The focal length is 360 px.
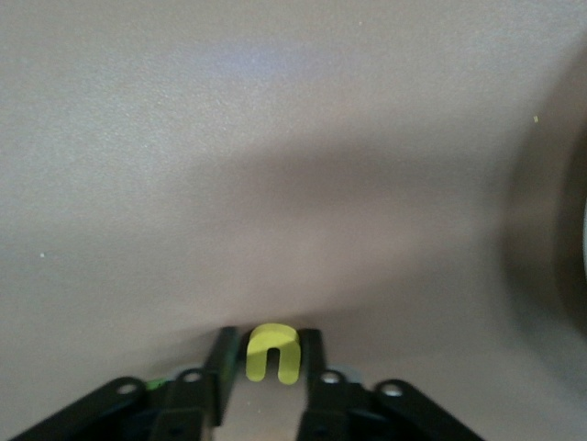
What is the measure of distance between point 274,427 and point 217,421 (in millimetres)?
51

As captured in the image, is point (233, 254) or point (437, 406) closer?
point (437, 406)

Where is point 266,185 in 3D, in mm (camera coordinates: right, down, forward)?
(-12, -15, 143)

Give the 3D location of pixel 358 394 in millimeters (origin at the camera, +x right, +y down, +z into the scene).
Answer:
(20, 56, 115)

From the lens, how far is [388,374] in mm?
160

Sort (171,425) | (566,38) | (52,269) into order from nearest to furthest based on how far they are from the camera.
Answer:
(171,425)
(566,38)
(52,269)

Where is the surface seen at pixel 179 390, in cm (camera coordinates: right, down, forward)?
(-3.7, 5.3, 11.2)

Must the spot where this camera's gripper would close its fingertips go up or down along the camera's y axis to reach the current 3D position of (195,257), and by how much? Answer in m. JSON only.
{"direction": "up", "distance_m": 0.045}

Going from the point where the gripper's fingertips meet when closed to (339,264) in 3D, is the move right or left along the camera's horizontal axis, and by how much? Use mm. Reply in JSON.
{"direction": "right", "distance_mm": 29}

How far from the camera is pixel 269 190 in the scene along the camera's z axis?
5.65 inches

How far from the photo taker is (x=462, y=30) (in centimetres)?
13.1

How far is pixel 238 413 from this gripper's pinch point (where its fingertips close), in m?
0.034

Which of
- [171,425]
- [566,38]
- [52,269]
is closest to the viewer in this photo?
[171,425]

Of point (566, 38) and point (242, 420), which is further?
point (242, 420)

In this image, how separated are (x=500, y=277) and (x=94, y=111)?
0.179m

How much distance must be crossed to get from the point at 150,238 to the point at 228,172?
4.3cm

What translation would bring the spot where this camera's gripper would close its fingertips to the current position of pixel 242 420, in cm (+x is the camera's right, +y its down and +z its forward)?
(-1.4, 3.3, 0.2)

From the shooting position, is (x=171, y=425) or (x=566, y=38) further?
(x=566, y=38)

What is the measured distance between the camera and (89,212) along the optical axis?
0.146 meters

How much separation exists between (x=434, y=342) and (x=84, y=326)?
155 mm

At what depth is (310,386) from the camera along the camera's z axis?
0.384 feet

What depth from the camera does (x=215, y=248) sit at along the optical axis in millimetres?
149

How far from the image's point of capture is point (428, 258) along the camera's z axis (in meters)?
0.149

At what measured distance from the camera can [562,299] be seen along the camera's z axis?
0.493ft

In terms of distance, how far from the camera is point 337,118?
0.138 metres

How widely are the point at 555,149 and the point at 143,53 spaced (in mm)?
164

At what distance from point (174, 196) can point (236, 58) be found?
0.193ft
